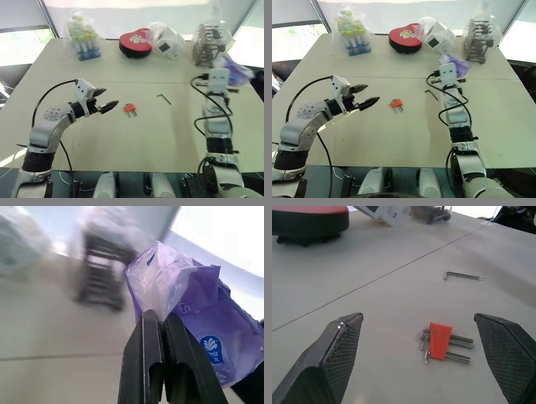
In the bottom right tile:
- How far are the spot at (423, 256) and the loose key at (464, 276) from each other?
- ~10.3 cm
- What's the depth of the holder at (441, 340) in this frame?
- ~19.6 cm
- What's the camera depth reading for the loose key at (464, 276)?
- ~31.7 cm
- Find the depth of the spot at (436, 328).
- ~20.8 cm
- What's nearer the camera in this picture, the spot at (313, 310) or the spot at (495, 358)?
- the spot at (495, 358)
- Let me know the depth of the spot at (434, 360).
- ~18.3 cm
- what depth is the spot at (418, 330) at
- ~21.1 cm
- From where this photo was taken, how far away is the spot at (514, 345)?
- ~6.6 cm
